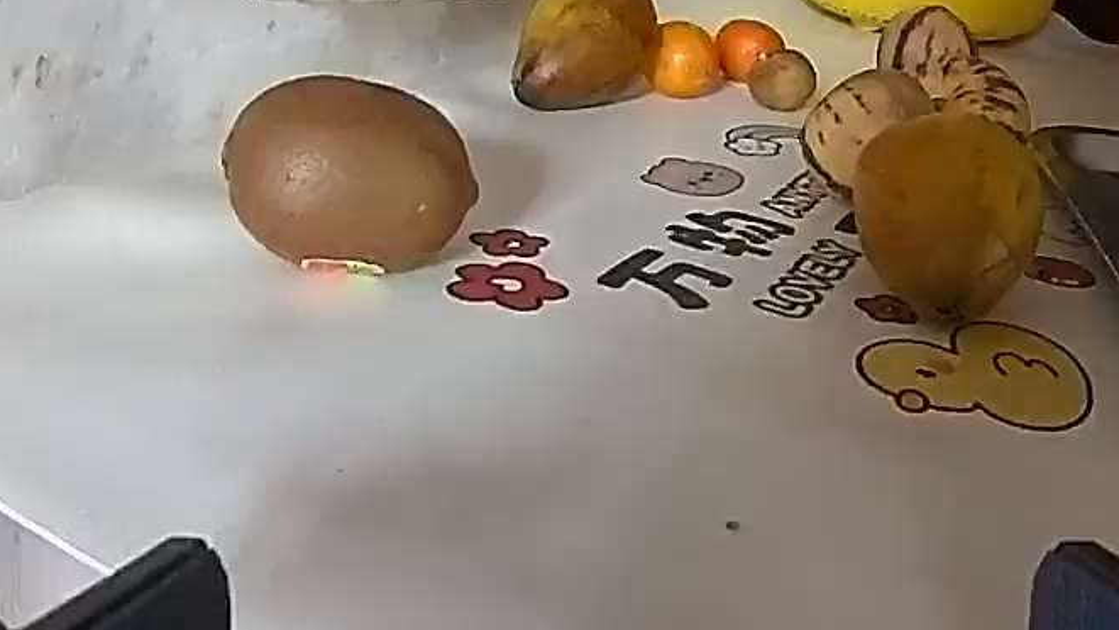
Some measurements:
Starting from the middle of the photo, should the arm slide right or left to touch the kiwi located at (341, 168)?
Left
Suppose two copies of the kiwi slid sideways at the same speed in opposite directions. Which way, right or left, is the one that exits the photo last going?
Right
